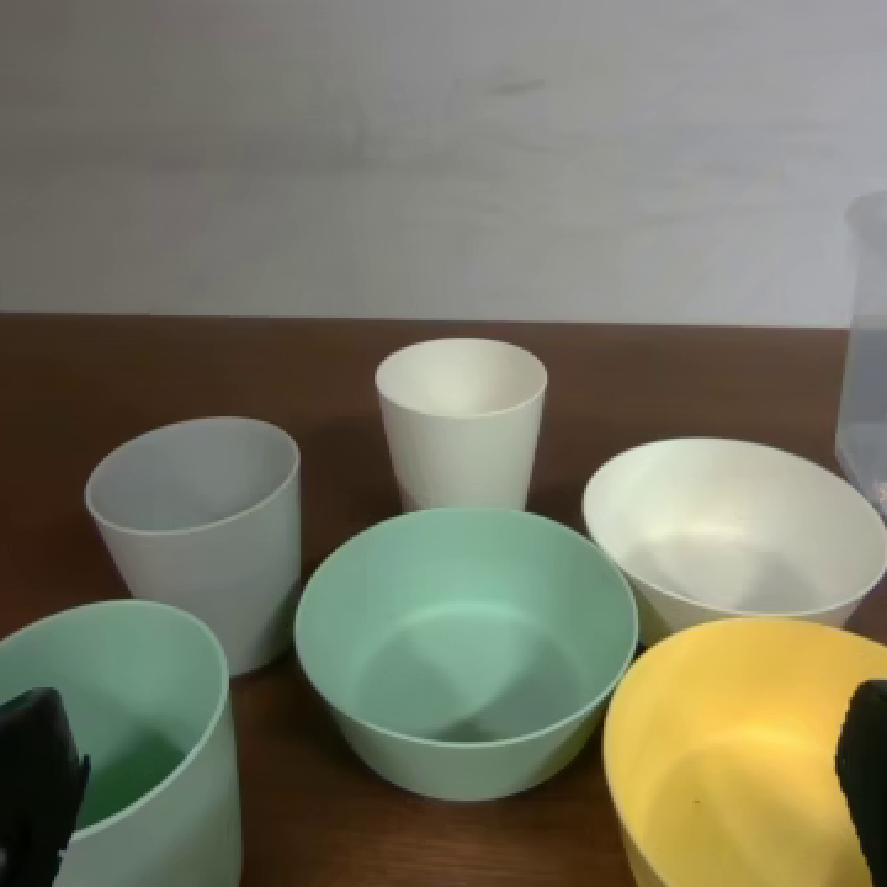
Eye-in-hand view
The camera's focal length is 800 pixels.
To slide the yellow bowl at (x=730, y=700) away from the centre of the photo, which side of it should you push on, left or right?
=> Left.
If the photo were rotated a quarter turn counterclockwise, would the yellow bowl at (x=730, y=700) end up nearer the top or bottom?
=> Top.
